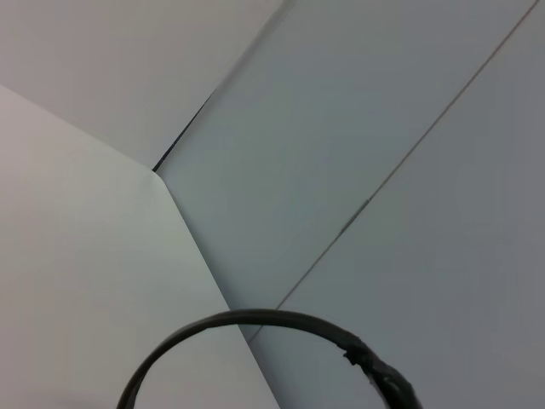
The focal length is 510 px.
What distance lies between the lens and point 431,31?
564 millimetres

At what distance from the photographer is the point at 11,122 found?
23.97 inches

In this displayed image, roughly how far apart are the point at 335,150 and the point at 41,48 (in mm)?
413

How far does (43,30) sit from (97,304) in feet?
1.397

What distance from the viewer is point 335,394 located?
0.470m

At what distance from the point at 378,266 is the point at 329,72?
281 millimetres

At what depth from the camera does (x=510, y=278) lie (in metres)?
0.404

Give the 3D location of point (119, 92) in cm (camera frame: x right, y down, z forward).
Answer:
(-23.0, -16.5, 75.4)

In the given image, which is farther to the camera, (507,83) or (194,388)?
(507,83)

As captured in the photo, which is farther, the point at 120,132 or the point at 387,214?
the point at 120,132

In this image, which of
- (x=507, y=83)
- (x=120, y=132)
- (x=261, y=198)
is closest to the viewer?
(x=507, y=83)

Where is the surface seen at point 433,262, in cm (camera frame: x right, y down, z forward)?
(13.6, 4.9, 45.5)

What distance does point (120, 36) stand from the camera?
713 mm

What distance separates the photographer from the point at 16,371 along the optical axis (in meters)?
0.306

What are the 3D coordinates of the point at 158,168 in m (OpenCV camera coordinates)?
(-0.197, -0.062, 0.851)

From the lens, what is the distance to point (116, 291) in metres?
0.456

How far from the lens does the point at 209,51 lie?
0.772m

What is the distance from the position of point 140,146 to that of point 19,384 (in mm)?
554

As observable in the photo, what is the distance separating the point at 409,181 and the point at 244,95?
34.4 cm

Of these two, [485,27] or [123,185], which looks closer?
[485,27]

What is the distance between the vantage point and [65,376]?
332 millimetres

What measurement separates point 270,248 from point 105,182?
230mm

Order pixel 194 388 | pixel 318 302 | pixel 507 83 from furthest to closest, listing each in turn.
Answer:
pixel 318 302 > pixel 507 83 > pixel 194 388
